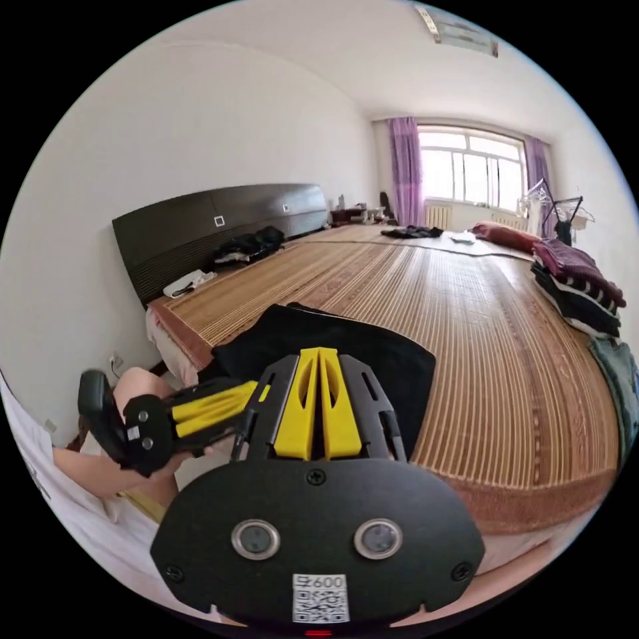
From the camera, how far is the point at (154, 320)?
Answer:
approx. 0.76 m
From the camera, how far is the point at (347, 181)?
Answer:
approx. 2.87 m
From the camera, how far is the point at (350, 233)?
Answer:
approx. 1.72 m
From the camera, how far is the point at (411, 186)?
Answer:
approx. 3.46 m
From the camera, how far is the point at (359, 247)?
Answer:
approx. 1.20 m
